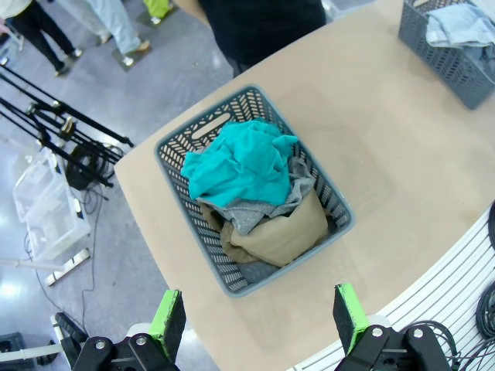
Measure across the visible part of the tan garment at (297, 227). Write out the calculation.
True size ≈ 13.7 cm
Endpoints: (250, 252), (324, 214)
Size in pixels = √((324 - 250)² + (252 - 214)²) = 83 px
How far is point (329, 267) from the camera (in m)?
0.489
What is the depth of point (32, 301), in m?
1.592
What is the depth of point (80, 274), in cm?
154.6
